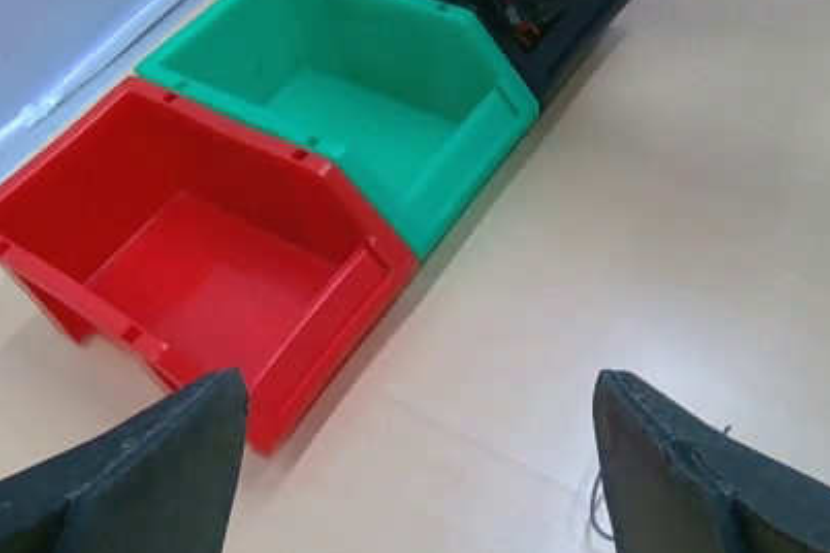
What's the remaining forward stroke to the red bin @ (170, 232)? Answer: Roughly 9.3 inches
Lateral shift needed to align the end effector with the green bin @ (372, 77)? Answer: Left: 1.6 inches
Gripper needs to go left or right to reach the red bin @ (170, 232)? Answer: Left
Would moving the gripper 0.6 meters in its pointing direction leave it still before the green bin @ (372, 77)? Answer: No
